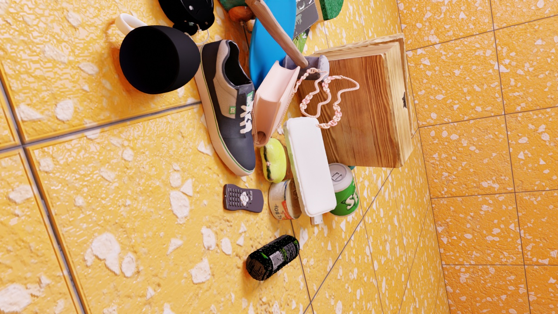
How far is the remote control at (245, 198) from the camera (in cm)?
72.6
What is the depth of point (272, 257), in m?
0.722
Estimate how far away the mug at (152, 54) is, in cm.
53.6
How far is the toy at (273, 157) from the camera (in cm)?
81.3
